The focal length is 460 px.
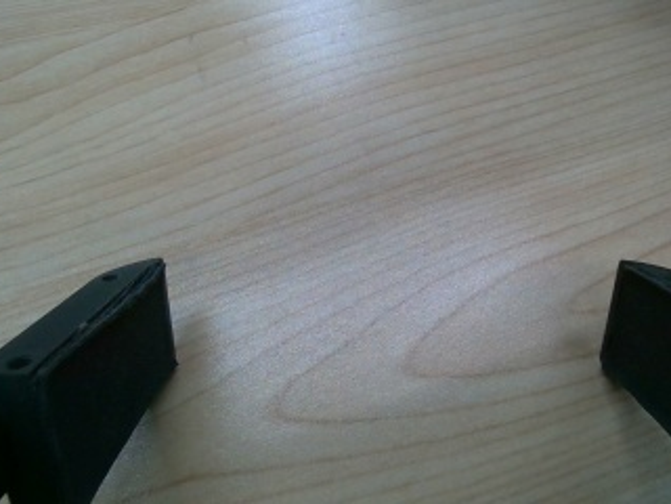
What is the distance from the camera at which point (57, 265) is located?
108 mm

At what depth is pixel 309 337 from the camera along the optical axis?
0.099 meters

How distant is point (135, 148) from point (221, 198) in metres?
0.030

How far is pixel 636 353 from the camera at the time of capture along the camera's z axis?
7.4cm

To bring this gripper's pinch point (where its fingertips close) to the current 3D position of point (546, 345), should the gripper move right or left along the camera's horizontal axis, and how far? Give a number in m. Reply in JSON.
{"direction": "right", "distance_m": 0.033}

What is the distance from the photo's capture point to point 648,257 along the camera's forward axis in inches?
4.16

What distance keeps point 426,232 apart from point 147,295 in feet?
0.211

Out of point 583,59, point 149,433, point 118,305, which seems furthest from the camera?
point 583,59

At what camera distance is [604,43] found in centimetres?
13.8

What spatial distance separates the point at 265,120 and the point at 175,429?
81 mm

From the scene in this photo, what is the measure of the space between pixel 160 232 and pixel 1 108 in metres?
0.066

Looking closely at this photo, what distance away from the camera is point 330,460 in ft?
0.290

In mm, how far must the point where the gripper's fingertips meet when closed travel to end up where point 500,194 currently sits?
37

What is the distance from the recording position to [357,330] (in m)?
0.100

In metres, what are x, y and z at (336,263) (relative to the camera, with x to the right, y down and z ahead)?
(0.000, 0.003, 0.107)

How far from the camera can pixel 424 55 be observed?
0.449 feet

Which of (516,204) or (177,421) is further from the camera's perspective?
(516,204)

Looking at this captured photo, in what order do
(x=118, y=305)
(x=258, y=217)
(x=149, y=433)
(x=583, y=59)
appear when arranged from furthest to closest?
1. (x=583, y=59)
2. (x=258, y=217)
3. (x=149, y=433)
4. (x=118, y=305)

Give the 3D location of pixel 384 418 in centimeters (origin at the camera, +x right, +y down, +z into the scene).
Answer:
(1.0, 3.4, 9.2)

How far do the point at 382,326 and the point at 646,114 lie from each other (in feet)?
0.322

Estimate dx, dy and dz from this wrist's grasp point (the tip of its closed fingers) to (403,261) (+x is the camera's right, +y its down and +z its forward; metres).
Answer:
(0.004, -0.005, -0.006)

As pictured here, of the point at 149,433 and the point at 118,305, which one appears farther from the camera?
the point at 149,433

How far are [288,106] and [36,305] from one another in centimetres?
8.0

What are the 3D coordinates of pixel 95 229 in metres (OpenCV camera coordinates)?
(-0.059, -0.005, 0.112)

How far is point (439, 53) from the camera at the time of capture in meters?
0.137

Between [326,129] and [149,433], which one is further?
[326,129]

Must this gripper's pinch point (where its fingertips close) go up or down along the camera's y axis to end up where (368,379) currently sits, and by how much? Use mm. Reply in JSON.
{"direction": "down", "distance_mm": 19}
